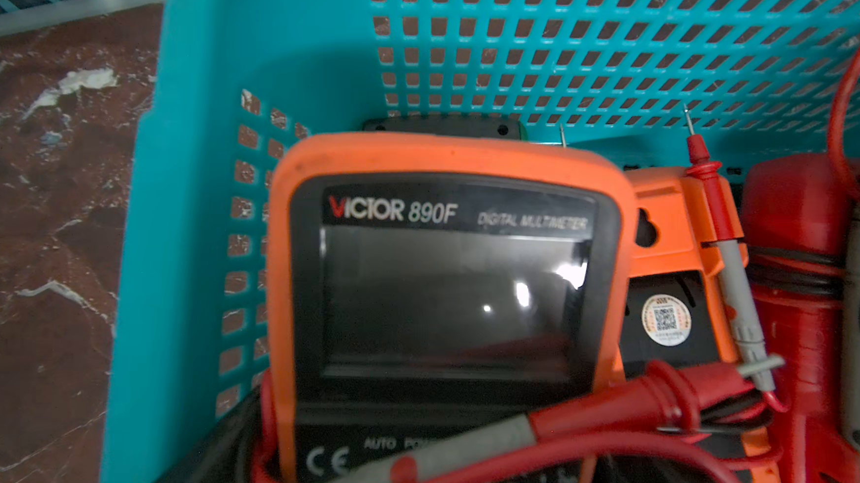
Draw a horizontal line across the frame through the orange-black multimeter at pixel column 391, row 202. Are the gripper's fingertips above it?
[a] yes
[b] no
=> b
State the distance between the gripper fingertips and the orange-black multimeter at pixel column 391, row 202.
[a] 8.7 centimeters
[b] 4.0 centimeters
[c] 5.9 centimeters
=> c
